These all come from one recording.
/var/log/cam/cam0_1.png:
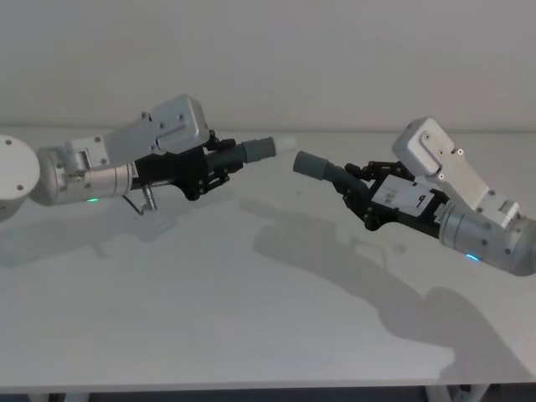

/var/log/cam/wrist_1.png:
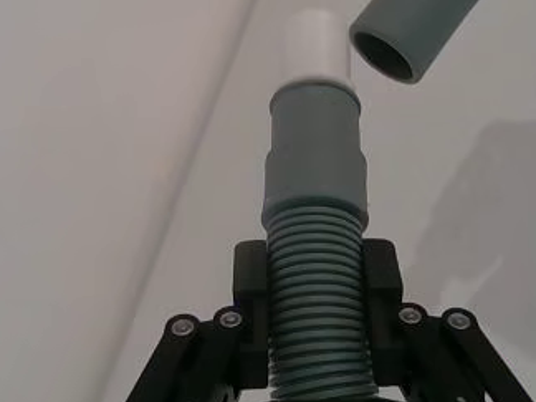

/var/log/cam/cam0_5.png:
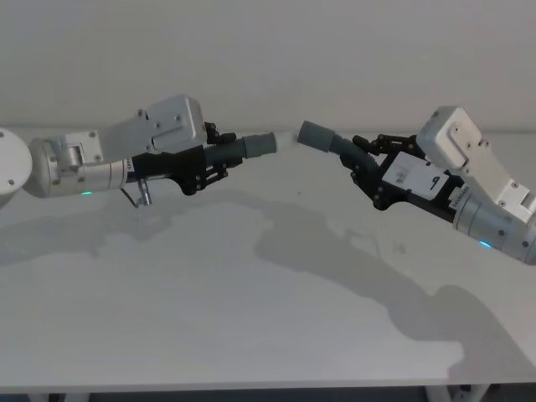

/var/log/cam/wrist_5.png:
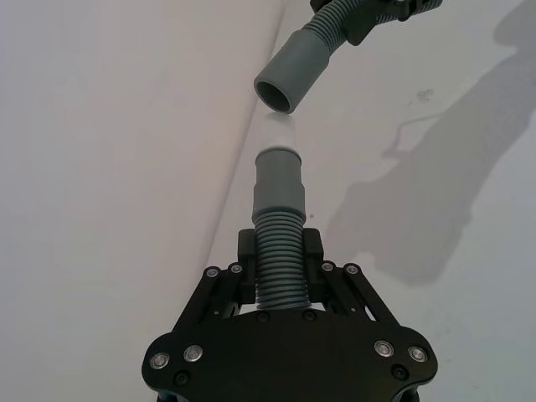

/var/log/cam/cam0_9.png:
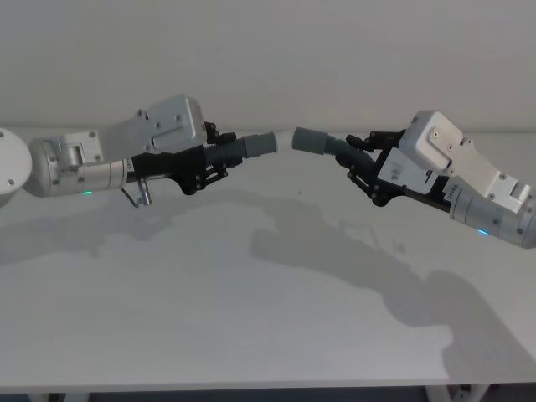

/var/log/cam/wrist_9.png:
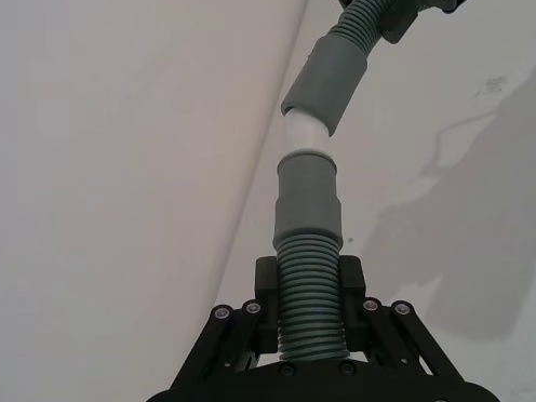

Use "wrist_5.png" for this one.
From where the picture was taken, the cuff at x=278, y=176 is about 154 millimeters away.
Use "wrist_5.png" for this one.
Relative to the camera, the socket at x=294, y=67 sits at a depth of 163 millimeters.
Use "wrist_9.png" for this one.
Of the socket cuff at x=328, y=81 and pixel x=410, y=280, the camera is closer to the socket cuff at x=328, y=81.
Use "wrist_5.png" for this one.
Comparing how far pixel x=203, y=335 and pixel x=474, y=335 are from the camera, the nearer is pixel x=203, y=335.
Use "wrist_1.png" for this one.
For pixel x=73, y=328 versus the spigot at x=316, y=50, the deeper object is pixel x=73, y=328.
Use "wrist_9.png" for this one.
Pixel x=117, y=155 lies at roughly 394 millimeters from the camera.
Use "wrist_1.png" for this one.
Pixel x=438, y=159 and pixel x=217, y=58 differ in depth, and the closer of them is pixel x=438, y=159.
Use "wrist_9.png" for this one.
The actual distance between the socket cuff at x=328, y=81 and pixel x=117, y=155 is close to 270 millimeters.
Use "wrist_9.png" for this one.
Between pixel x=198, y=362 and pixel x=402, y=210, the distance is 253 millimeters.
